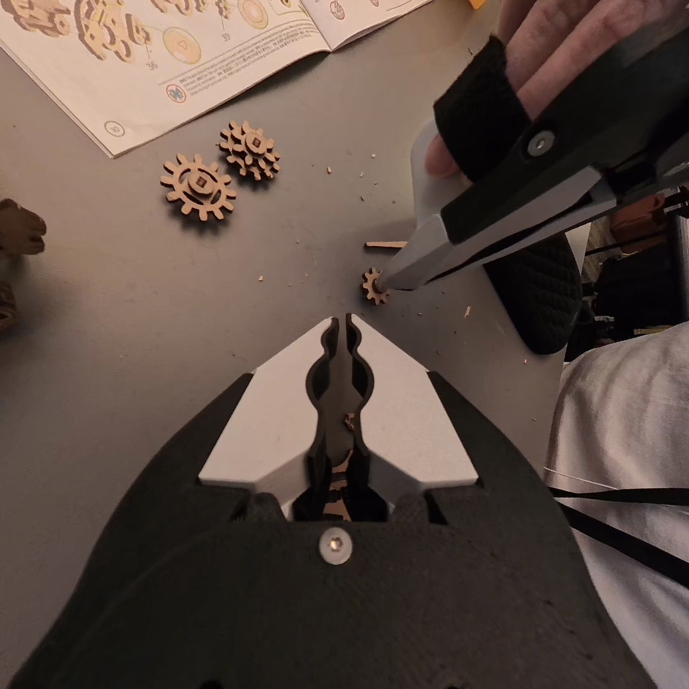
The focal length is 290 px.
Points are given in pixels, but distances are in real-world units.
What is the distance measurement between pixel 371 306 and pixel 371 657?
159mm

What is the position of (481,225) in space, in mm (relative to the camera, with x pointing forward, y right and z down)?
(95, 45, -39)

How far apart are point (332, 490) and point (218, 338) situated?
0.319 ft

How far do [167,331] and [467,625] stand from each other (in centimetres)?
13.1

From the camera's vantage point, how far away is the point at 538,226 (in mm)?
117

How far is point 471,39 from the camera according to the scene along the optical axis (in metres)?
0.272

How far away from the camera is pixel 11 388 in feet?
0.318

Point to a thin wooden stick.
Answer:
(386, 245)

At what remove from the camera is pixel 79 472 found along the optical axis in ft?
0.342

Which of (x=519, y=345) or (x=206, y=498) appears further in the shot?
(x=519, y=345)

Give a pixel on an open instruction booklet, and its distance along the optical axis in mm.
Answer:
[149,74], 126 mm

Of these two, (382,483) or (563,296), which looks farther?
(563,296)

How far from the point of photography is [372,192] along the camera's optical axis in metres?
0.191

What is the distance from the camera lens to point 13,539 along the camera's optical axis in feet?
0.309

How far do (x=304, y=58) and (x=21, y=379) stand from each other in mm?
213

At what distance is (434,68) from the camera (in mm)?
238

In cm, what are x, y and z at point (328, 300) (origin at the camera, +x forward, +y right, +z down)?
(16.6, -0.9, -2.5)

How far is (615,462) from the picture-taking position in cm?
24.2

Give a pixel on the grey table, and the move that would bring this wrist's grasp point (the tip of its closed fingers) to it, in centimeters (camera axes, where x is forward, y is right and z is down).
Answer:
[112, 298], offset (-3.9, -9.1, -0.4)

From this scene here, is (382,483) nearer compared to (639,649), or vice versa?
(382,483)
